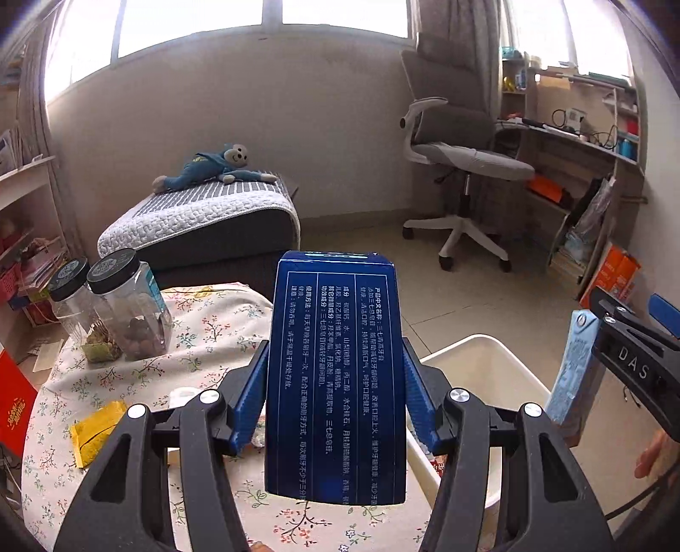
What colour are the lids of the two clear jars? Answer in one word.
Black
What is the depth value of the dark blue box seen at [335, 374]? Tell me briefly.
3.8 inches, roughly.
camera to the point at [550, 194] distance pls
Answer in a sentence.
It's roughly 40.1 inches from the lens.
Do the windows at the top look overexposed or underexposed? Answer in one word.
Overexposed
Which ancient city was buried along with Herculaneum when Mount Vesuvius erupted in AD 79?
Pompeii was buried along with Herculaneum in that eruption.
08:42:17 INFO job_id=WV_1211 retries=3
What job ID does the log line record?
The log line records the job ID WV_1211.
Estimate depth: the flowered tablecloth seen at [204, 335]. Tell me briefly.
Maybe 15.1 inches.
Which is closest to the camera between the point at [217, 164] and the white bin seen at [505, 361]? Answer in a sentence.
The white bin seen at [505, 361] is closer.
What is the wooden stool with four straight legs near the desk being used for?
The seat near the desk is not a wooden stool but a grey office chair on a white wheeled base, and nobody is sitting in it.
